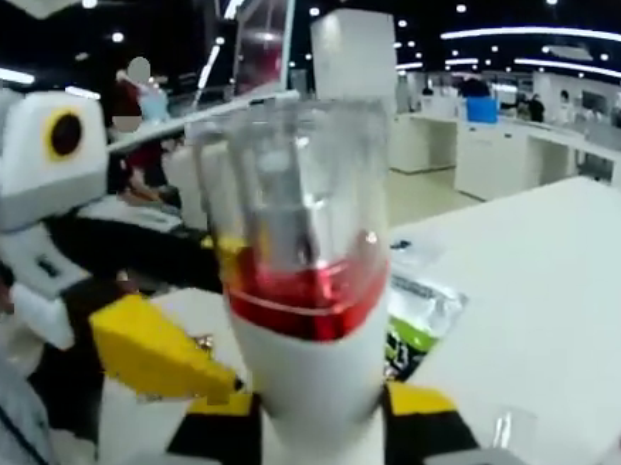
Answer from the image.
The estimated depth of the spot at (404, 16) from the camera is 386.6 centimeters.
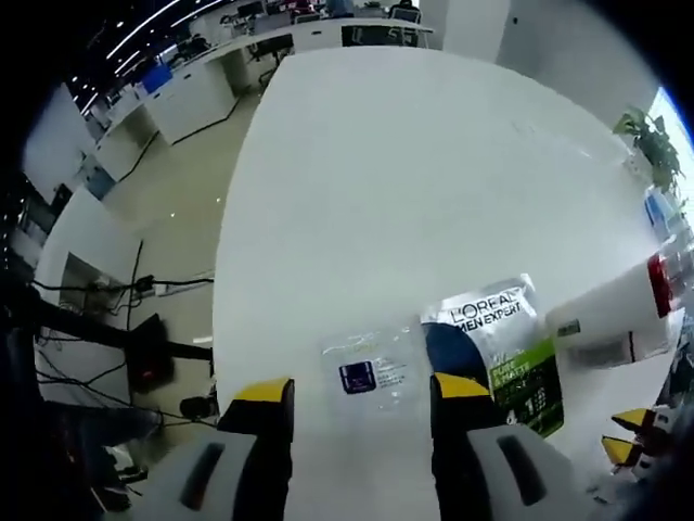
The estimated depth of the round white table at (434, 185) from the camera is 20.1 centimeters.
